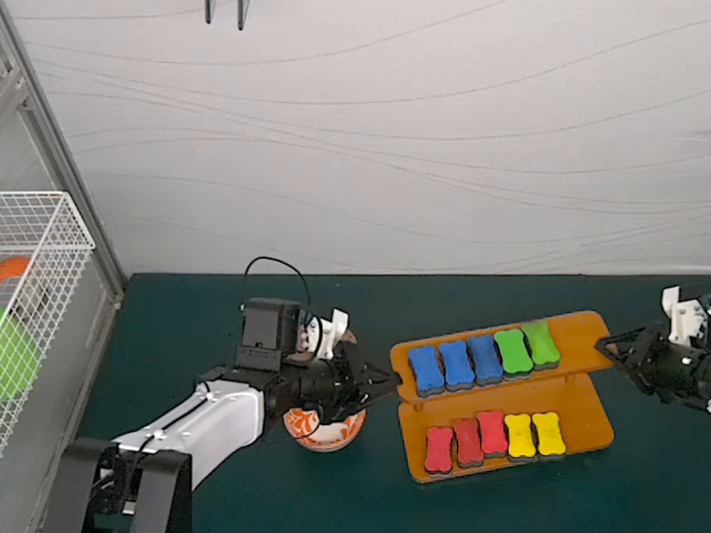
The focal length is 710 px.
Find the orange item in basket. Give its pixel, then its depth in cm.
(2, 269), 78.8 cm
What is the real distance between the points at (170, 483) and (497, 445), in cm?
56.1
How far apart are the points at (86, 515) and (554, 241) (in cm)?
90.1
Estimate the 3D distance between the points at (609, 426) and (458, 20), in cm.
59.0
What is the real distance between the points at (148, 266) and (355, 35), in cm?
55.5
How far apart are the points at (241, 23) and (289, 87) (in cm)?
23.6
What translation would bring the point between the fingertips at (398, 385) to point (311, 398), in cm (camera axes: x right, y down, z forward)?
-9.6, 0.9, -9.8
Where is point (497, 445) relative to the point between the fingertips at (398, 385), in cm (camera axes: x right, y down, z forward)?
13.5, 8.8, 6.7
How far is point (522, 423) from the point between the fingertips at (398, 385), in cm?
20.5
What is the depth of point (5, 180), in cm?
96.1
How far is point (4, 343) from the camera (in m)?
0.653
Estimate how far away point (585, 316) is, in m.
0.978
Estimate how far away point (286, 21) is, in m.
0.909
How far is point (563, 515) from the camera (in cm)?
97.9
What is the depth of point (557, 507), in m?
0.979
